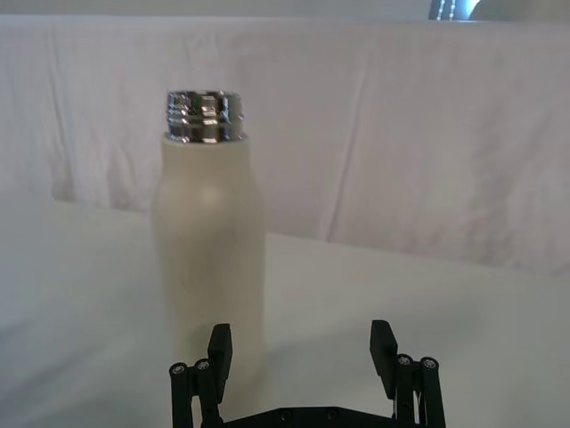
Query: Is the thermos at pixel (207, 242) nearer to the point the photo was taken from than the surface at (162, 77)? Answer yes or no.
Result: yes
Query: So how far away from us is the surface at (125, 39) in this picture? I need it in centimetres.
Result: 56 cm
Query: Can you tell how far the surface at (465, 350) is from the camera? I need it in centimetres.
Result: 33 cm
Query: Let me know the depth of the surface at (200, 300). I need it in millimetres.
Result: 201 mm
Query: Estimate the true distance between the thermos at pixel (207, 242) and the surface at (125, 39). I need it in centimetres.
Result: 54 cm
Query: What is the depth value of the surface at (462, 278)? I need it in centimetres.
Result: 45 cm
